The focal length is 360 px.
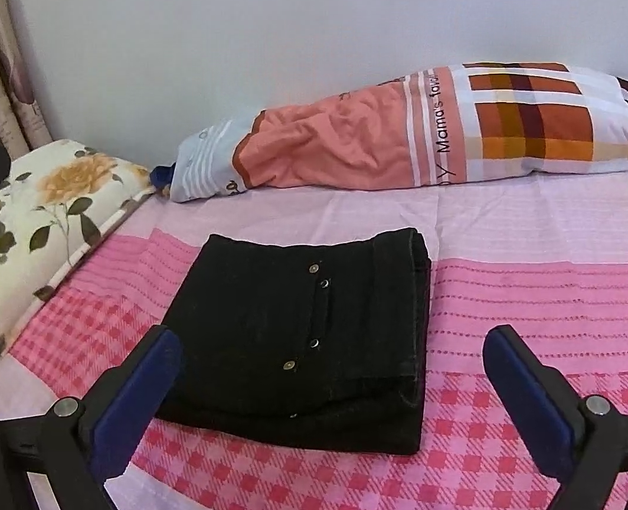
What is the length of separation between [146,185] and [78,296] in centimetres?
26.1

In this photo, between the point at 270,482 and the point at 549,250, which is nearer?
the point at 270,482

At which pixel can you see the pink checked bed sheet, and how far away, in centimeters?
(599, 324), 24.0 centimeters

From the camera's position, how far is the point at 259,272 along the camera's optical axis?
1.192ft

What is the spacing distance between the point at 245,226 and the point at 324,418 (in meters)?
0.33

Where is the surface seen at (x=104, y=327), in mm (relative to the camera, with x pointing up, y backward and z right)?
(-97, -401, -266)

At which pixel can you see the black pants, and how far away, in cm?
[310,342], 27.3 cm

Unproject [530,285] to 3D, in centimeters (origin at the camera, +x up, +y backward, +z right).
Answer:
(-3.4, -30.0, 20.5)

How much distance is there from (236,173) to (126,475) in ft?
1.49

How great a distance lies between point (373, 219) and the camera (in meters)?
0.44

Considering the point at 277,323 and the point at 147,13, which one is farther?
the point at 147,13

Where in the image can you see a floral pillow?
[9,235]

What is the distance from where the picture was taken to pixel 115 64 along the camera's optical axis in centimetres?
65.2

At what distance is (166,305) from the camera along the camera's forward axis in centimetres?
41.3

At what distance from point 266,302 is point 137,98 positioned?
64.5 centimetres

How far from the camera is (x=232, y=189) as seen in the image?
1.898 ft

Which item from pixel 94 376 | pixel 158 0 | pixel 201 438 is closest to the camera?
pixel 201 438

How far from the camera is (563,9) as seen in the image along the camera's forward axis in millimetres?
361

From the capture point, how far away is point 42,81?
2.392 ft

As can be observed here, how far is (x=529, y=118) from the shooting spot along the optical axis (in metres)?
0.38
